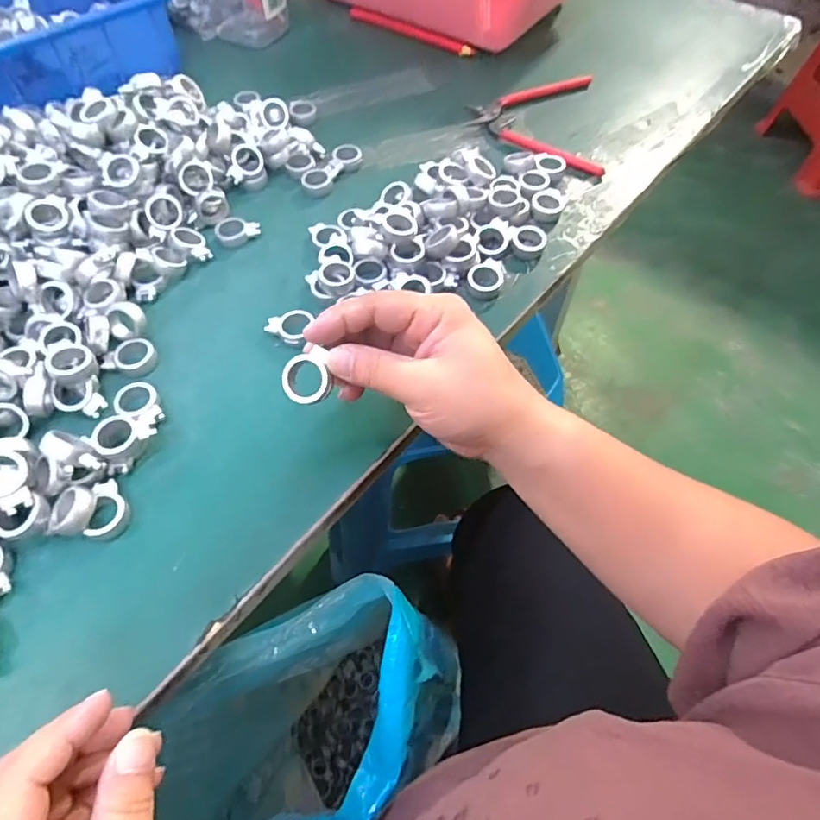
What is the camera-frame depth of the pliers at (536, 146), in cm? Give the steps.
Edge pixels: (471, 110), (604, 174)
Real span across the line of sight ≈ 13.8 cm
Span in the image = √((604 − 471)² + (174 − 110)²) = 148 px
Focal length ≈ 530 px
Depth = focal length × real span ÷ span in the image = 530 × 13.8 ÷ 148 = 49.4 cm
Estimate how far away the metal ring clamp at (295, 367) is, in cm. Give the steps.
Edge pixels: (312, 345), (311, 405)
Real span across the line of sight ≈ 3.1 cm
Span in the image = √((312 − 311)² + (405 − 345)²) = 60 px
Depth = focal length × real span ÷ span in the image = 530 × 3.1 ÷ 60 = 27.4 cm
